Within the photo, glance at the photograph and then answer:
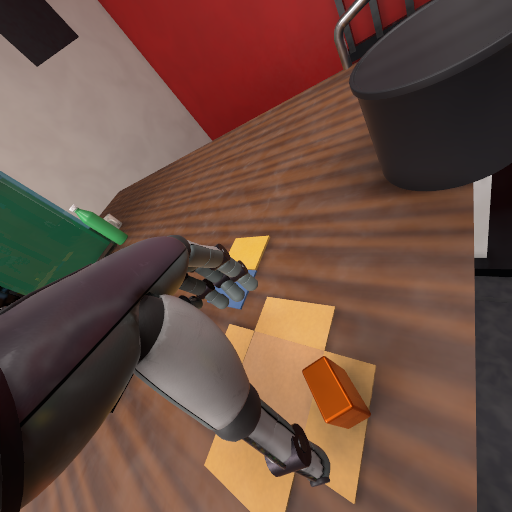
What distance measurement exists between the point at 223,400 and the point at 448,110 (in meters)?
0.34

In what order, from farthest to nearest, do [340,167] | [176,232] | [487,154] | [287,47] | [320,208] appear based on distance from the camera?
[287,47], [176,232], [340,167], [320,208], [487,154]

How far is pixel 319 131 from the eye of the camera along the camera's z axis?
0.62 m

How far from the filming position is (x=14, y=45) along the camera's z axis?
6.914ft

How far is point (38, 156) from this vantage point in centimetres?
222.0

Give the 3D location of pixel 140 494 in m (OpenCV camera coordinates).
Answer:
(-0.167, 0.345, 0.342)

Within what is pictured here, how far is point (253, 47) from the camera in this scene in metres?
2.42

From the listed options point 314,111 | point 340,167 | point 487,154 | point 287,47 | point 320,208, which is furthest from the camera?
point 287,47

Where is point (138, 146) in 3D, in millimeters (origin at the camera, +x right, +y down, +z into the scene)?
(-1433, -1336, 2887)

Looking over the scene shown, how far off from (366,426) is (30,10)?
12.508ft

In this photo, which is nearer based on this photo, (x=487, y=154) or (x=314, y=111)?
(x=487, y=154)

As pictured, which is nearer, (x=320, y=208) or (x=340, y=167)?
(x=320, y=208)

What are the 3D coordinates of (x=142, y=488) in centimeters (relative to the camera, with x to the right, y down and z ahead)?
(-16.6, 33.9, 34.5)

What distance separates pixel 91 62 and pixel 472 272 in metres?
3.68

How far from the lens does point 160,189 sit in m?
1.27

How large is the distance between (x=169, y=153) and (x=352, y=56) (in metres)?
2.33

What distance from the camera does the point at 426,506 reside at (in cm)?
18.9

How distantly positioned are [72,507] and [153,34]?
12.463 feet

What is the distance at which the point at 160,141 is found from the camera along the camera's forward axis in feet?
10.14

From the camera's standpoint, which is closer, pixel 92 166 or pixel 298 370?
pixel 298 370

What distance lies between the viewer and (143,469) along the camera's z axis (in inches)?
14.26

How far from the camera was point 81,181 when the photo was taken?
2.46m

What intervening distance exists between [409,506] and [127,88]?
3.78 meters
